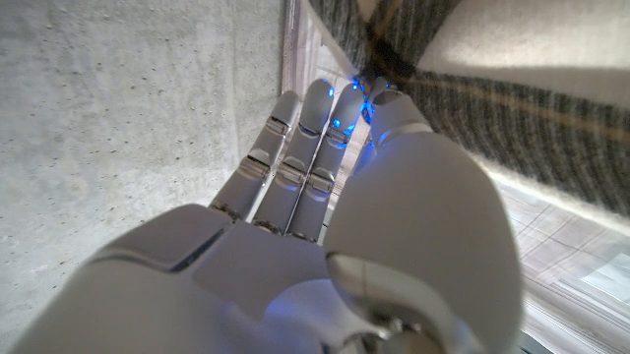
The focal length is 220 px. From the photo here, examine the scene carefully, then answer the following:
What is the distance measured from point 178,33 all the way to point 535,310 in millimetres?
1196

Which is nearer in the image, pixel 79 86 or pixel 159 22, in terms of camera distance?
pixel 79 86

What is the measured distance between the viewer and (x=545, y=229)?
566 mm

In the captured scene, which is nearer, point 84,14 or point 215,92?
point 84,14

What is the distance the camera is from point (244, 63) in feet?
2.28

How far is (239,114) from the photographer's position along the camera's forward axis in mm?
766

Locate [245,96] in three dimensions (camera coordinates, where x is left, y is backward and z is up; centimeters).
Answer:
(25.4, -75.7, 28.0)

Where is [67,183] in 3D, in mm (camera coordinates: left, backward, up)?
(509, -443, 2)

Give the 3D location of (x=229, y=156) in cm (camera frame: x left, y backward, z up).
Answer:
(33.2, -81.4, 9.5)

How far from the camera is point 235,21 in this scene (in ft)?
2.00

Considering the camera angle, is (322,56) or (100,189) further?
(322,56)

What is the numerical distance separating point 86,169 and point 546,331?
4.219 ft

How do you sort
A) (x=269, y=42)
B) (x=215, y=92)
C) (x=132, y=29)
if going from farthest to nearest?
(x=269, y=42), (x=215, y=92), (x=132, y=29)

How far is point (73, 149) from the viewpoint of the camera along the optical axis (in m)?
0.43

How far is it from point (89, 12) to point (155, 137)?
9.49 inches

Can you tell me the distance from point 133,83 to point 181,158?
219mm

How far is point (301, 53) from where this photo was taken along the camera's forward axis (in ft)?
2.38

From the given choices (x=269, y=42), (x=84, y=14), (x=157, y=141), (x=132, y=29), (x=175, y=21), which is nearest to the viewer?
(x=84, y=14)

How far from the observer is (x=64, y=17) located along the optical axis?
0.35 meters

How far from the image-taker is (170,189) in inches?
25.74

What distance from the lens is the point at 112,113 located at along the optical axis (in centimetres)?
46.0

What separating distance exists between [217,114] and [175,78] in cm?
15.6

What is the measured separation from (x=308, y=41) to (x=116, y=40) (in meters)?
0.48
